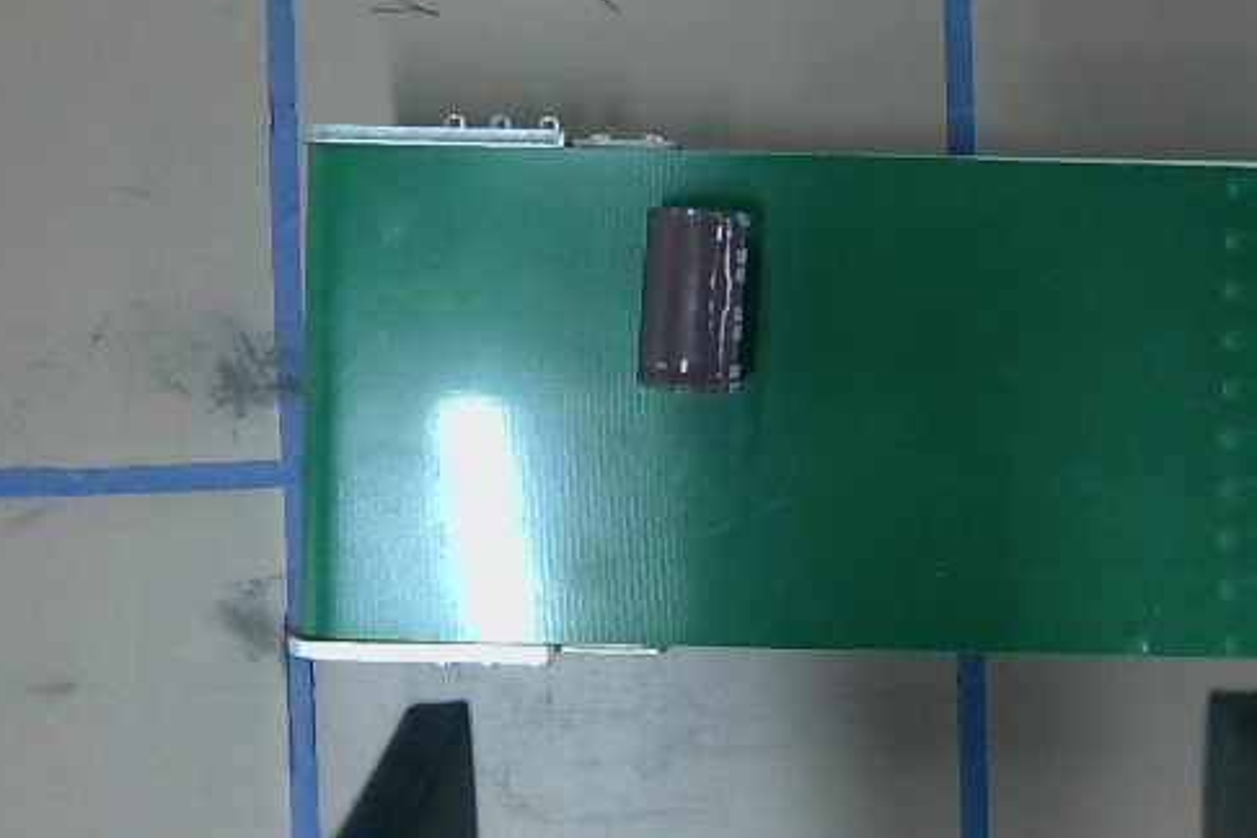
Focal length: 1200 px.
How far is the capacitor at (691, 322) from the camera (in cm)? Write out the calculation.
Actual size ≈ 5.4 cm
Edges: (688, 391), (698, 208)
Size in pixels = sqrt((698 - 688)^2 + (391 - 208)^2) = 183 px
Distance = focal length * actual size / size in pixels = 1200 * 5.4 / 183 = 35.4 cm
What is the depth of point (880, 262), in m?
0.37
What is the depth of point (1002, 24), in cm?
43.1
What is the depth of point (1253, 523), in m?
0.37
